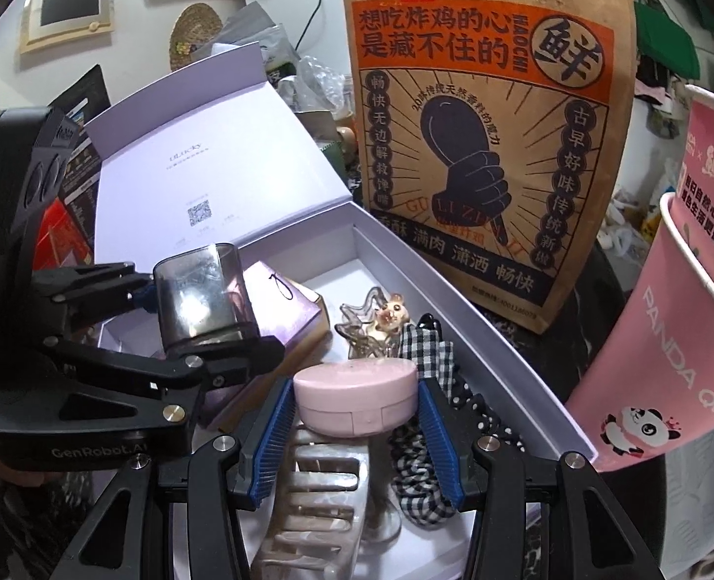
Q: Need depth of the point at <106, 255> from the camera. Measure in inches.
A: 7.6 in
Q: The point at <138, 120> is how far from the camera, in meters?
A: 0.238 m
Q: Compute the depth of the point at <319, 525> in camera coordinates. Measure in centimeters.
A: 7.5 cm
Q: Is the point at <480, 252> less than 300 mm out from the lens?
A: yes
